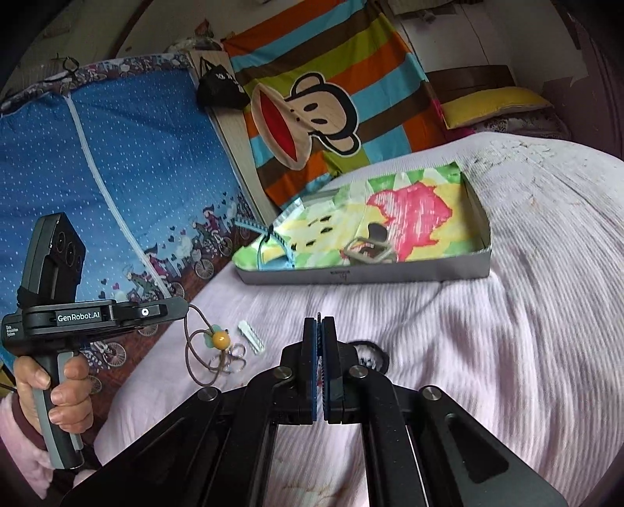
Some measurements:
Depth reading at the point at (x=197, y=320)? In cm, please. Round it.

31 cm

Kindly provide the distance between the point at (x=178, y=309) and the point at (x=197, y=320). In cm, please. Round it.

16 cm

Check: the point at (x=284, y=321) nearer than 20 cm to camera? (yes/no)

no

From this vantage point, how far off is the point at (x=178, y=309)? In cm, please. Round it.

17 cm

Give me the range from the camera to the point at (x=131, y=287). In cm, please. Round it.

69 cm

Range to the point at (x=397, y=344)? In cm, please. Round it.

19 cm

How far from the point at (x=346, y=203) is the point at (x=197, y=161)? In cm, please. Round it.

94 cm

